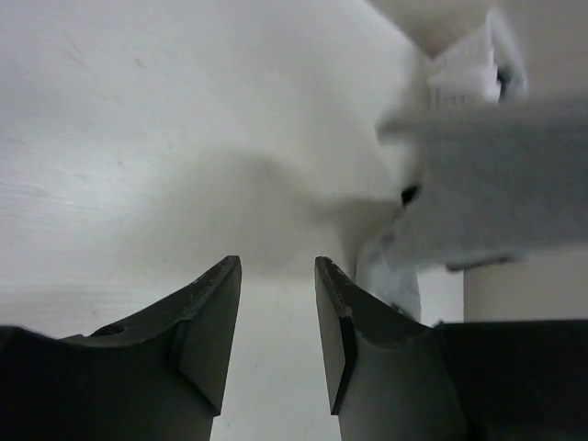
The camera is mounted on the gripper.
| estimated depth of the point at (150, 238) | 25.9 centimetres |
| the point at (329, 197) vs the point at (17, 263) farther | the point at (329, 197) |
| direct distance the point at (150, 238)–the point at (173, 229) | 1.9 centimetres |
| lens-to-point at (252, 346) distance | 32.3 centimetres |
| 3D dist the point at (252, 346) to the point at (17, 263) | 19.3 centimetres |
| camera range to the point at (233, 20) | 31.6 centimetres |
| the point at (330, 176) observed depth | 40.8 centimetres |
